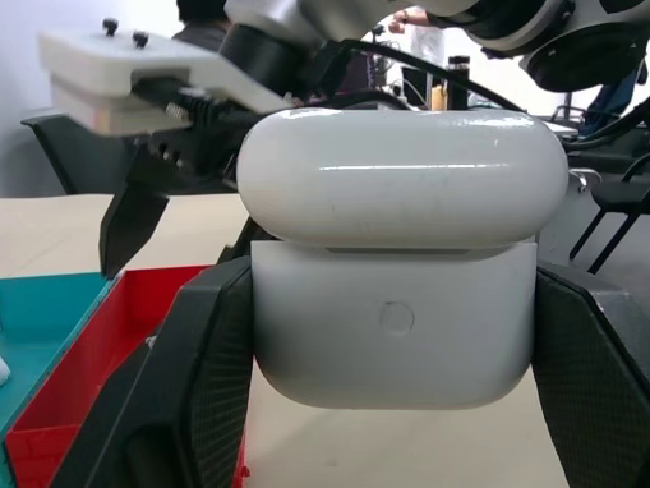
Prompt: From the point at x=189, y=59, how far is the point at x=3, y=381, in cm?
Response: Straight line: 25.1 centimetres.

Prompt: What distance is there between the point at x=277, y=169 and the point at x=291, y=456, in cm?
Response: Somewhere around 21.0 centimetres.

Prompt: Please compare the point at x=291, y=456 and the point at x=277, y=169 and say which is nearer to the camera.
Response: That's the point at x=277, y=169.

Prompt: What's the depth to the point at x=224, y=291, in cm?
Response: Close to 7.9 centimetres.

